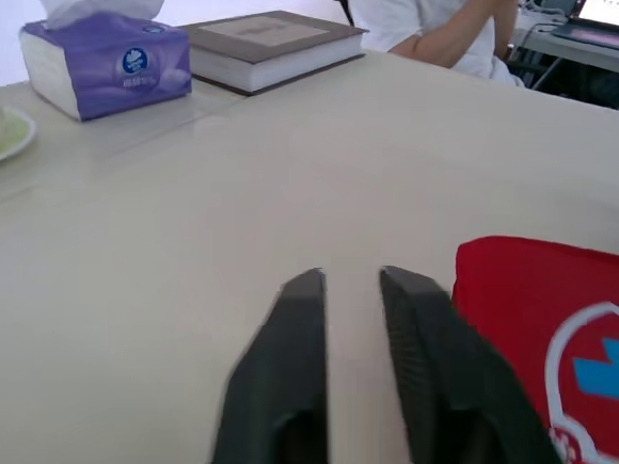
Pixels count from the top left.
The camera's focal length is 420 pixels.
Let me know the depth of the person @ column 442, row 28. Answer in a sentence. The z-distance from the camera to the person @ column 442, row 28 is 0.867 meters.
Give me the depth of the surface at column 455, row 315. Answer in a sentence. Measured from the camera, the surface at column 455, row 315 is 0.069 meters away.
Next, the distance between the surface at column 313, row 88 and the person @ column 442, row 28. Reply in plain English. Straight-line distance, the surface at column 313, row 88 to the person @ column 442, row 28: 0.540 meters.
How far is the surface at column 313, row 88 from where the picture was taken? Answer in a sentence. The camera sees the surface at column 313, row 88 at a depth of 0.481 meters.
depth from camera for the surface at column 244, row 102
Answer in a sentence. The surface at column 244, row 102 appears at a camera distance of 0.428 meters.
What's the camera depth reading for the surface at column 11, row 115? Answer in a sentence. Relative to the camera, the surface at column 11, row 115 sits at a depth of 0.306 meters.
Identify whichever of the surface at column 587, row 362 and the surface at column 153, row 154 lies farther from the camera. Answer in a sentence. When the surface at column 587, row 362 and the surface at column 153, row 154 are compared by camera distance, the farther is the surface at column 153, row 154.
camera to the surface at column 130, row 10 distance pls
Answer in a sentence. From the viewpoint of this photo, the surface at column 130, row 10 is 0.382 meters away.
